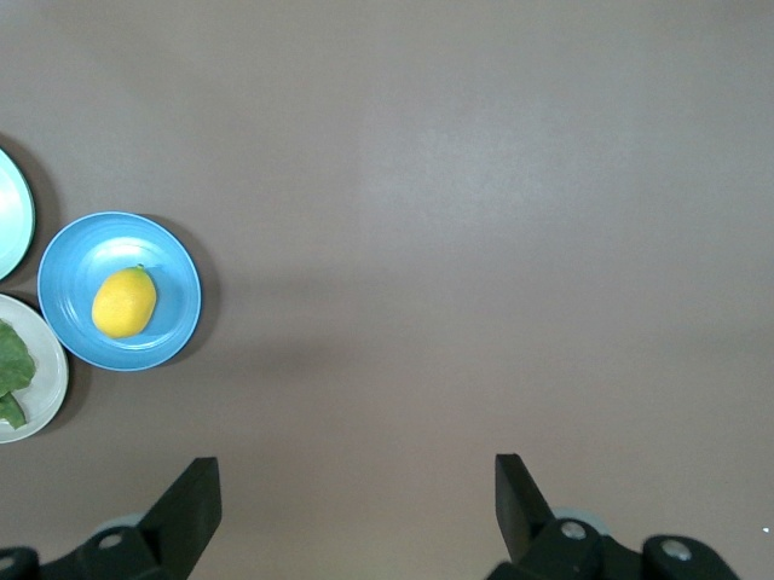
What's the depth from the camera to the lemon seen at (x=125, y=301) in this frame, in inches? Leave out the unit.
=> 21.1
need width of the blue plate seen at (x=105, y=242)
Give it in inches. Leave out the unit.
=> 7.7
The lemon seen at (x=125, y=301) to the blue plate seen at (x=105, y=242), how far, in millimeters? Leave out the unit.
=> 100
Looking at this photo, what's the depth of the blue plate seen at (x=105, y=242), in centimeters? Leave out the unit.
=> 58.1
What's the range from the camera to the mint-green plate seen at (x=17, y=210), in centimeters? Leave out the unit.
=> 56.6
